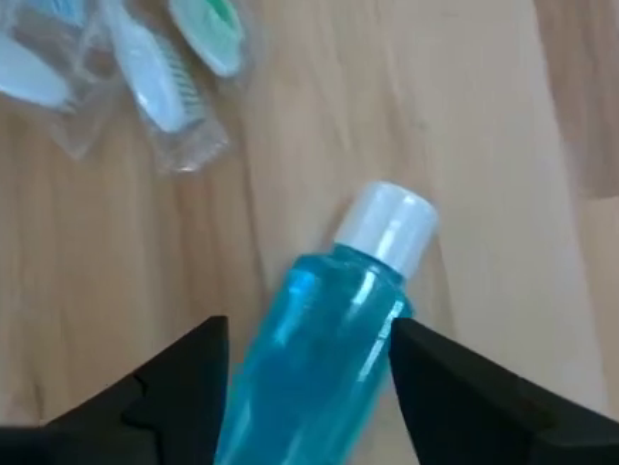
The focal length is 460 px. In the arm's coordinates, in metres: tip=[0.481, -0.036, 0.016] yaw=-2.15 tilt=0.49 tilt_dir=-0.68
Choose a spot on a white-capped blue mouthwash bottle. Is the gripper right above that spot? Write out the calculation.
White-capped blue mouthwash bottle: at (309, 382)
Where the gripper would land: (304, 333)
Gap right in the image: about 0.001 m
Gap up in the image: about -0.012 m
Image right, in the arm's axes = (cos(yaw), sin(yaw)) = (cos(-2.15), sin(-2.15)) = (-0.547, -0.837)
Image up, in the arm's axes = (-sin(yaw), cos(yaw)) = (0.837, -0.547)
Move = gap right * image right + gap up * image up = 0.001 * (-0.547, -0.837) + (-0.012) * (0.837, -0.547) = (-0.011, 0.006) m
New position = tip + move = (0.481, -0.036) + (-0.011, 0.006) = (0.470, -0.030) m
Length of the move = sqrt((-0.011)^2 + 0.006^2) = 0.013 m
Lined up (within 0.02 m)? 0.013 < 0.02, so yes
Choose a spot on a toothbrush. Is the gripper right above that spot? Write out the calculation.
Toothbrush: at (150, 64)
Where the gripper would land: (304, 333)
Gap right in the image: about -0.041 m
Gap up in the image: about 0.072 m
Image right, in the arm's axes = (cos(yaw), sin(yaw)) = (cos(-2.15), sin(-2.15)) = (-0.547, -0.837)
Image up, in the arm's axes = (-sin(yaw), cos(yaw)) = (0.837, -0.547)
Move = gap right * image right + gap up * image up = -0.041 * (-0.547, -0.837) + 0.072 * (0.837, -0.547) = (0.083, -0.005) m
New position = tip + move = (0.481, -0.036) + (0.083, -0.005) = (0.564, -0.041) m
Length of the move = sqrt(0.083^2 + (-0.005)^2) = 0.083 m
Lined up (within 0.02 m)? 0.083 >= 0.02, so no
